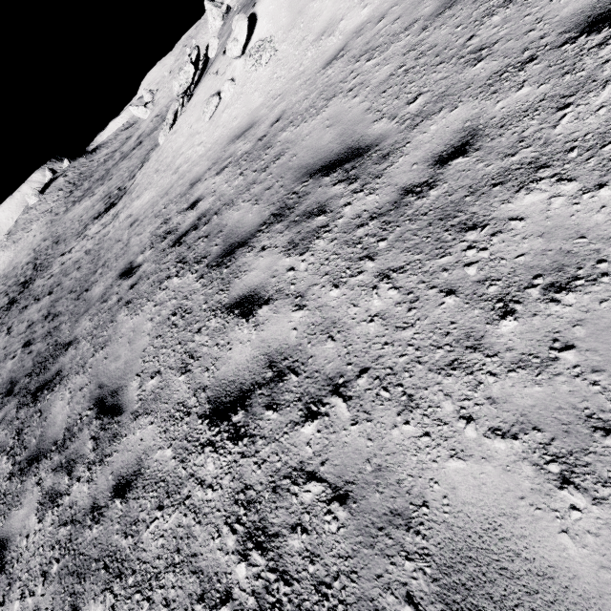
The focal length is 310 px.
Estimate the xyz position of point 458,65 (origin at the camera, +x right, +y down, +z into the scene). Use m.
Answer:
(1.49, -2.33, 2.97)

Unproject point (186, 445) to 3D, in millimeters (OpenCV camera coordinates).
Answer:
(-1023, 1204, 2629)

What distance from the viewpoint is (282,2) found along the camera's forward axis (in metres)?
6.78

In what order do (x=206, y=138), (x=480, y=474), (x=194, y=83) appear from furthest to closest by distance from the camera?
(x=194, y=83) > (x=206, y=138) > (x=480, y=474)

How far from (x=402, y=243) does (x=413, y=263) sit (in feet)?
0.78

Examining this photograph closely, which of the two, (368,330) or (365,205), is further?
(365,205)

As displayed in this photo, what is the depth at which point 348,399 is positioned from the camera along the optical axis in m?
1.95

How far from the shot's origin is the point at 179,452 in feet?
8.63

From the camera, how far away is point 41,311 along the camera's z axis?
11.3 meters

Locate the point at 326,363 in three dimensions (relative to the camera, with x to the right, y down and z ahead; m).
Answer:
(0.15, 0.41, 2.19)

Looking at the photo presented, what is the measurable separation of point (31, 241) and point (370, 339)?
5981cm

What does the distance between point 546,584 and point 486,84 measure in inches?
131

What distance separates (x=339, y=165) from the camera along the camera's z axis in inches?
136

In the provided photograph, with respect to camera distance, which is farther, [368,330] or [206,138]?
[206,138]

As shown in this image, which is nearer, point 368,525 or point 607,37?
point 368,525

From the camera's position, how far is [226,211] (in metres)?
4.82

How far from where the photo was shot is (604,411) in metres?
1.25

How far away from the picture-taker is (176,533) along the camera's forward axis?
2211 millimetres

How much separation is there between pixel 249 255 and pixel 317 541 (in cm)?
284

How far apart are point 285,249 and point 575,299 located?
7.85 ft

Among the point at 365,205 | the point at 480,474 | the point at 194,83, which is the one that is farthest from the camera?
the point at 194,83

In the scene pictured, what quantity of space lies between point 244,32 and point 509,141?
8071mm

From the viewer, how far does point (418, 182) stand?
255cm
